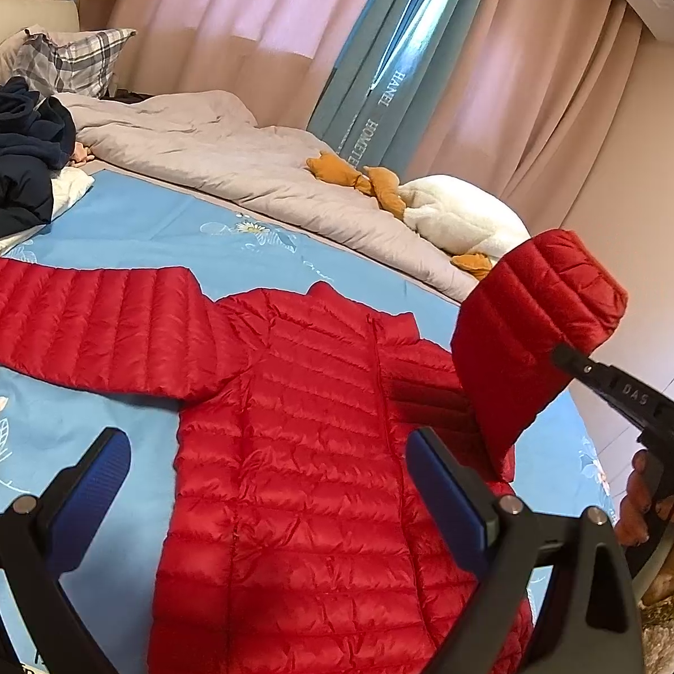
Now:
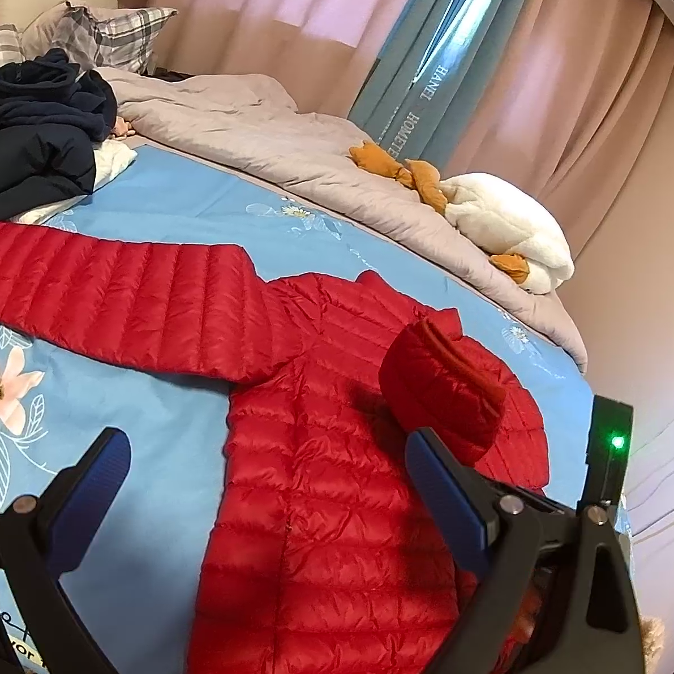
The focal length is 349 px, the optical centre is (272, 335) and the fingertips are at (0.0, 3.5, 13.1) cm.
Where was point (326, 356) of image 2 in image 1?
[273, 369]
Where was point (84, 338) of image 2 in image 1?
[41, 364]
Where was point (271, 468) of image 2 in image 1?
[216, 479]
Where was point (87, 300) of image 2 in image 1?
[44, 328]
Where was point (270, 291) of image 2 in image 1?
[217, 310]
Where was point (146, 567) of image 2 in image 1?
[104, 575]
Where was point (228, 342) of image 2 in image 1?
[172, 361]
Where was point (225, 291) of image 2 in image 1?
[170, 312]
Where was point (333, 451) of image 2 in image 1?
[278, 460]
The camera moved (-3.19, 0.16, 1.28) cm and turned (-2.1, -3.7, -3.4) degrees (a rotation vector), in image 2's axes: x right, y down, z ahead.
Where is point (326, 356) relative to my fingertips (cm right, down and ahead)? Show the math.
In image 1: (273, 369)
Lens distortion: small
Without the rotation = (273, 369) rotated by (2.1, 3.7, 3.4) degrees = (294, 357)
Shift in x = 294 - 326 = -32 px
Pixels from centre = 294 - 272 = 22 px
Depth = (focal length * move right - pixels from centre * move ahead) / shift = (349 * (-3.19) - 22 * 1.28) / (-32) = (-1113.31 - 28.16) / (-32) = -1141.47 / (-32) = 35.7 cm
Right of the camera = (x - centre x) * depth / focal length = (326 - 272) * 35.7 / 349 = 5.5 cm
Down from the camera = (y - centre y) * depth / focal length = (356 - 335) * 35.7 / 349 = 2.1 cm
From the fingertips = (right, down, depth) - fingertips = (5.5, 2.1, 35.7) - (0.0, 3.5, 13.1) = (5.5, -1.4, 22.6) cm
Between the fingers? no
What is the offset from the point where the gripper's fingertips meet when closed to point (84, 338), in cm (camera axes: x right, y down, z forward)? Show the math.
In image 1: (41, 364)
Lens distortion: too large to triangulate
Depth by eye ~ 27.3 cm
Right of the camera ~ -16.5 cm
Down from the camera ~ 0.2 cm
From the fingertips = (right, down, depth) - fingertips = (-16.5, 0.2, 27.3) - (0.0, 3.5, 13.1) = (-16.5, -3.3, 14.2) cm
Between the fingers? no
